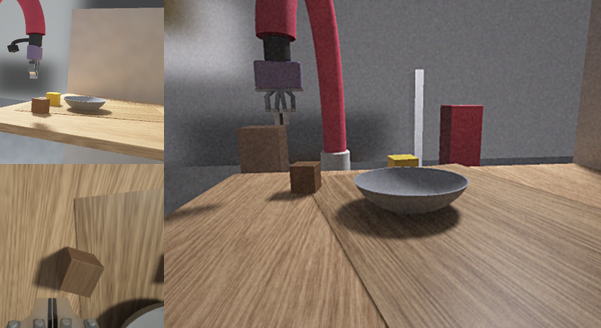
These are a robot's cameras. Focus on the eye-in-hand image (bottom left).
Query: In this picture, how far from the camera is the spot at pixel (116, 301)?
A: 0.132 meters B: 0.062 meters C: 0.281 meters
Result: C
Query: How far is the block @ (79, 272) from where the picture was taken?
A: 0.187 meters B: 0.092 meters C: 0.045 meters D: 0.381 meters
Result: A
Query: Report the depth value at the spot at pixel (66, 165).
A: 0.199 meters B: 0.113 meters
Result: A
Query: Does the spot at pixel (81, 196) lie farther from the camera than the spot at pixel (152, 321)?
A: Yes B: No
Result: B
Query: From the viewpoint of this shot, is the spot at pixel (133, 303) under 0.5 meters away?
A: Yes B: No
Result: A
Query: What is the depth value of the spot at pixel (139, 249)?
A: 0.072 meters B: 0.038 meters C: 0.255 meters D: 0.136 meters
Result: C
